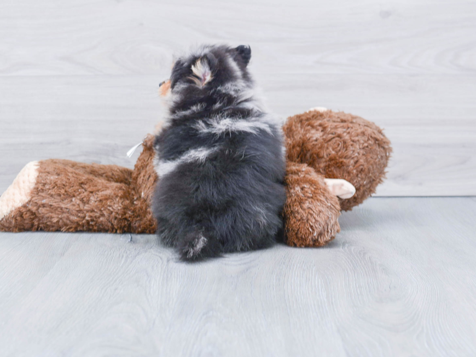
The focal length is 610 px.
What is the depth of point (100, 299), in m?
0.535
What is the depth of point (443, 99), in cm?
88.4
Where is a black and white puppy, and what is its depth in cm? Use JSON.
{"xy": [218, 159], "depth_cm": 61.8}
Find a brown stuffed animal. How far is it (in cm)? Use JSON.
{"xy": [136, 185], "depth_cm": 70.3}
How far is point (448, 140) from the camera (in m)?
0.893
